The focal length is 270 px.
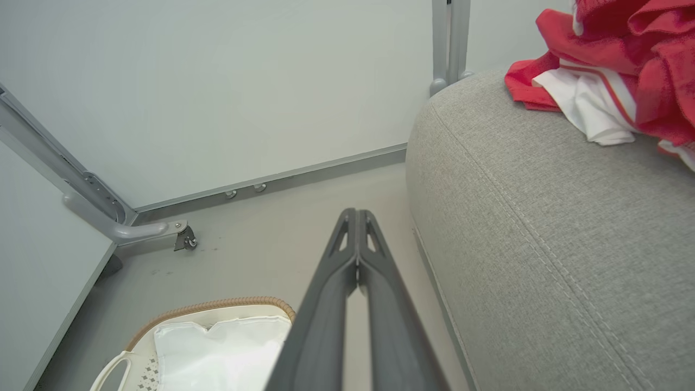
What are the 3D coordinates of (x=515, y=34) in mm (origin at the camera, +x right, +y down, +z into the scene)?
(380, -362, 585)

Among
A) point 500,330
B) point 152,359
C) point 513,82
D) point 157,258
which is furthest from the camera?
point 157,258

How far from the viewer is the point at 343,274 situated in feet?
0.247

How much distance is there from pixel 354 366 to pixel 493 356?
283 millimetres

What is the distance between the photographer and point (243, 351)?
1.482 feet

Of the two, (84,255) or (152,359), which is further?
(84,255)

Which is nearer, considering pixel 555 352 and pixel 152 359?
pixel 555 352

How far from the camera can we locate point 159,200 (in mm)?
800

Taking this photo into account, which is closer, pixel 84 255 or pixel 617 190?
pixel 617 190

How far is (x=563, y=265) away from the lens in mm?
179

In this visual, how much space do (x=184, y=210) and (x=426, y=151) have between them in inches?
33.31

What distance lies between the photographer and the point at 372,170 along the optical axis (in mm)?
815

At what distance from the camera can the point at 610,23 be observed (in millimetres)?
194

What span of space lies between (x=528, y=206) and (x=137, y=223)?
1.030 meters

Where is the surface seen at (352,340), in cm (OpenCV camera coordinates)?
(0.9, 26.5, 48.1)

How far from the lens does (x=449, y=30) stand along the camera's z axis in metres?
0.576

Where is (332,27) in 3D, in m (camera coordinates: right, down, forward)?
(-0.031, -0.347, 0.546)

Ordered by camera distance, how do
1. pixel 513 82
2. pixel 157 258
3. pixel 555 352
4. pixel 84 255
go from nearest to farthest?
pixel 555 352 < pixel 513 82 < pixel 84 255 < pixel 157 258

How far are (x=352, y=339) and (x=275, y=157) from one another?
1.629ft

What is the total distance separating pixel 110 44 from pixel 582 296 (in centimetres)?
81.6

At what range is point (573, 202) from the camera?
0.638 feet

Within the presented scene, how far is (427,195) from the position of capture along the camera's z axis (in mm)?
357

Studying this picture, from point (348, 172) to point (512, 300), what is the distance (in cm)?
65.8
